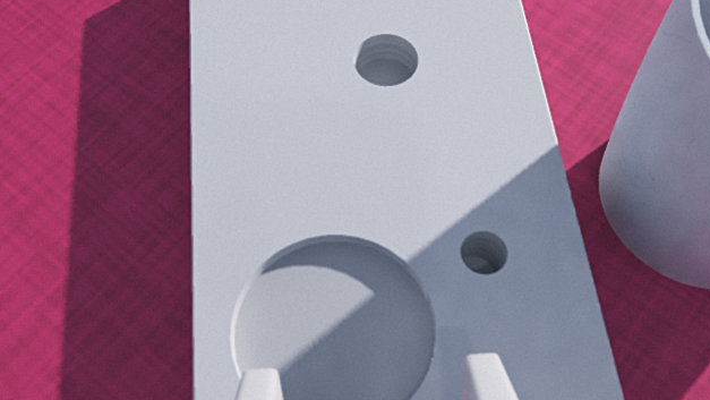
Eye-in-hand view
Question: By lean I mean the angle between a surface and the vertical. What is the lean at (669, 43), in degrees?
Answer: 2

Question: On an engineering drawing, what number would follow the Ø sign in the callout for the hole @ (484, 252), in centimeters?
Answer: 1.0

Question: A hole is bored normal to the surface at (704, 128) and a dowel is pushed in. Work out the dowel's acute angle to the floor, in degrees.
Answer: 3

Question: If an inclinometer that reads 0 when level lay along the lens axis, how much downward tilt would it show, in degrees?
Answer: 63

